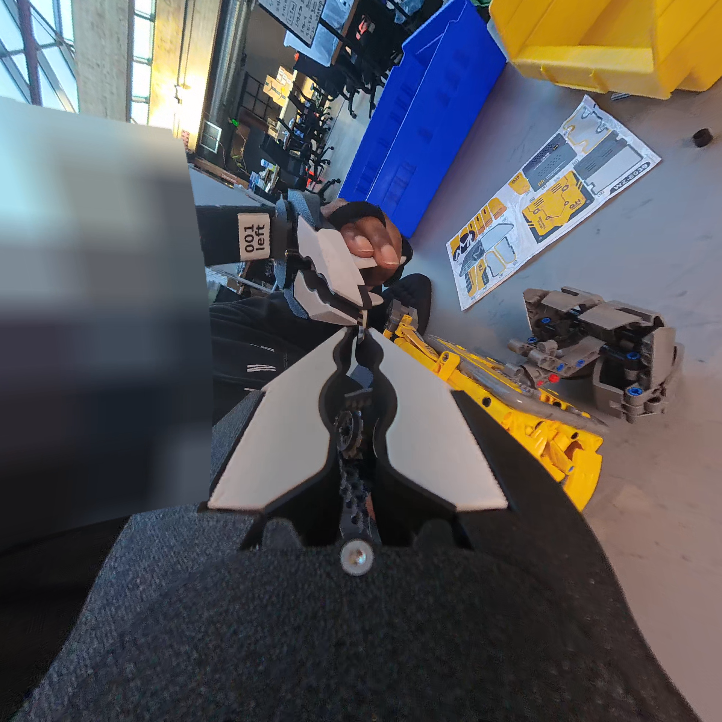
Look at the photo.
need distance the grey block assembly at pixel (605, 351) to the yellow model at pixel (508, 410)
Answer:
7.8 centimetres
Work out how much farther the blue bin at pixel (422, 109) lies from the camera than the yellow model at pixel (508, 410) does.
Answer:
27.4 centimetres
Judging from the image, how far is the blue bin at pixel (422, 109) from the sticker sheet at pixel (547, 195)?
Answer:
24.1 centimetres
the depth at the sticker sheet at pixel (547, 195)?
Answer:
30.1 centimetres
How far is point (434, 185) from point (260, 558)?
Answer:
55.3 centimetres
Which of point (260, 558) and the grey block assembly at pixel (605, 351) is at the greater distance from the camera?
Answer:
The grey block assembly at pixel (605, 351)
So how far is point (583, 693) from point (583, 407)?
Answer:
22.4 centimetres
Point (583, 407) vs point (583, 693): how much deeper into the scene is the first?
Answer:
18.1 centimetres
